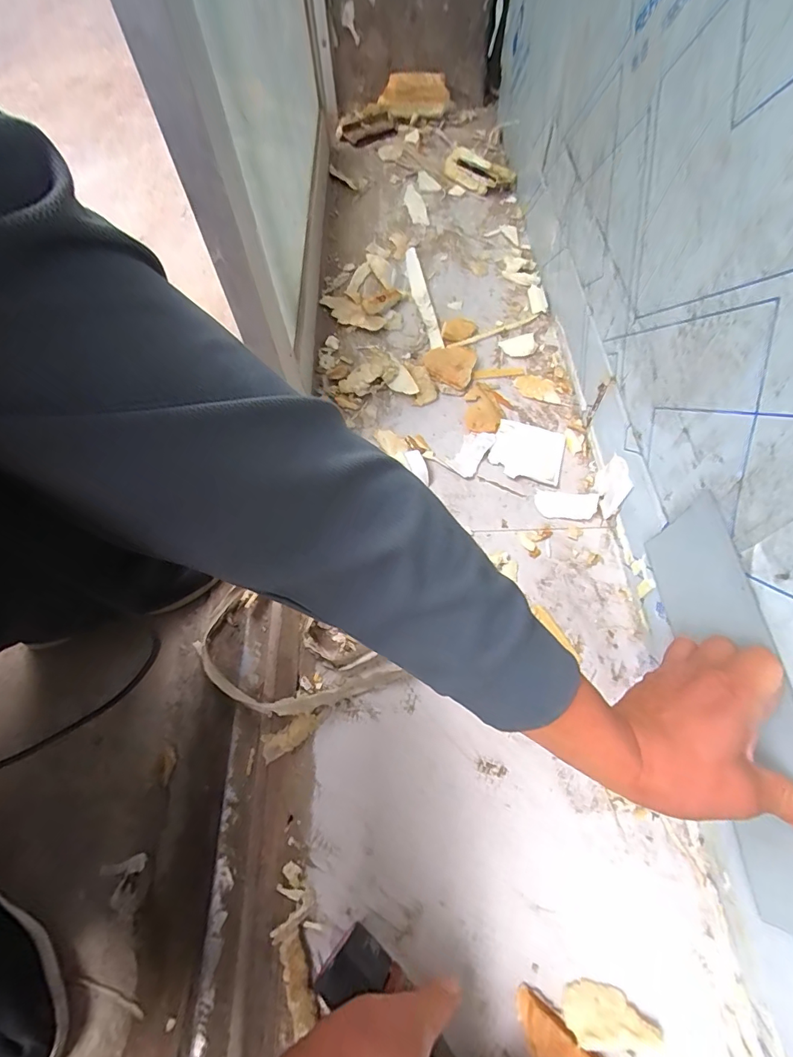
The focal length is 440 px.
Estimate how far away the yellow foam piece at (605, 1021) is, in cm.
35.0
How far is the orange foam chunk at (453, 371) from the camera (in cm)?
68.1
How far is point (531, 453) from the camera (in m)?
0.60
